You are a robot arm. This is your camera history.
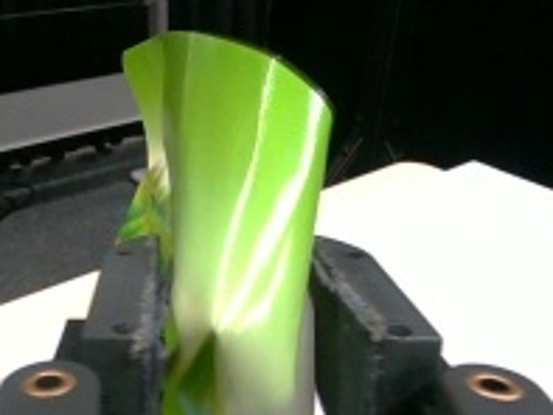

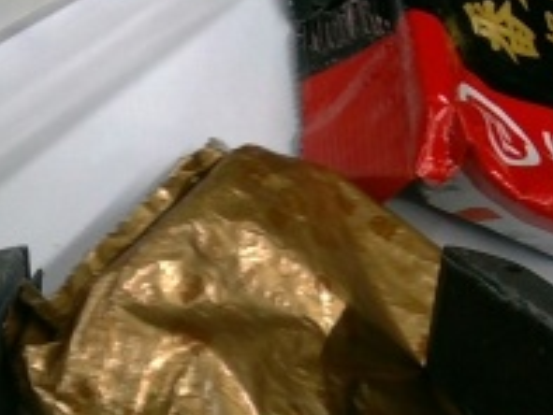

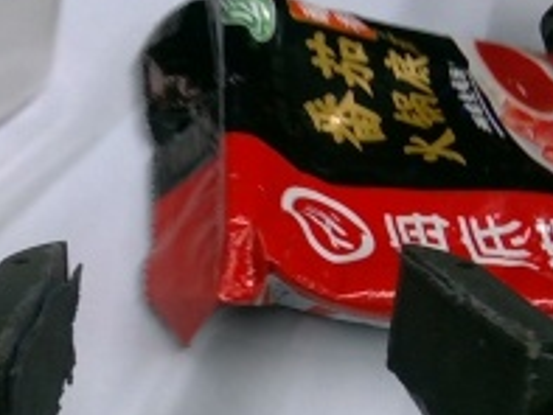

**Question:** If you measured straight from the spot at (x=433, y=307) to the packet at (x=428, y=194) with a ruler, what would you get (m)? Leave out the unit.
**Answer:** 0.10

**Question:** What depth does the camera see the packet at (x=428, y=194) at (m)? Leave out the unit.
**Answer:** 0.18

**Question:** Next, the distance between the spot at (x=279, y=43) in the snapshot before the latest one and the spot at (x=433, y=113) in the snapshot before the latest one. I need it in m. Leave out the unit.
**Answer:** 0.07

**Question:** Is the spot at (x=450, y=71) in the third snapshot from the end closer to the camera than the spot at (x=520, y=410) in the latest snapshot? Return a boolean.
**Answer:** false

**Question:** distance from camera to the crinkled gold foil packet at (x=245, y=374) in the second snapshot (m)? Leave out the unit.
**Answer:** 0.08

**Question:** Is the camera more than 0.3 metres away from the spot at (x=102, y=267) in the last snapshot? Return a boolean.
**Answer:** false

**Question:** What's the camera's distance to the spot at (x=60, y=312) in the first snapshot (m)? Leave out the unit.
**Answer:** 0.35

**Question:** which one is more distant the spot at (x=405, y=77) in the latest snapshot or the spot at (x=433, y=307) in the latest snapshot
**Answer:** spot at (x=405, y=77) in the latest snapshot

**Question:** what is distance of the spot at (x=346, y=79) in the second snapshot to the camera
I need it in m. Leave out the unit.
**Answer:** 0.16

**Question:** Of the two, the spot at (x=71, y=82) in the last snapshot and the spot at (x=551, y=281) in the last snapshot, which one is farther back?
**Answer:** spot at (x=71, y=82) in the last snapshot

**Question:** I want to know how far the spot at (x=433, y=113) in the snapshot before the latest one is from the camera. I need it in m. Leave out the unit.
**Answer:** 0.13

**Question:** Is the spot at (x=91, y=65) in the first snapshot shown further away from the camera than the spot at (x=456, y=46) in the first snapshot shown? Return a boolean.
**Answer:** true

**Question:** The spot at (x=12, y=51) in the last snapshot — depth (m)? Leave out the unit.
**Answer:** 0.17

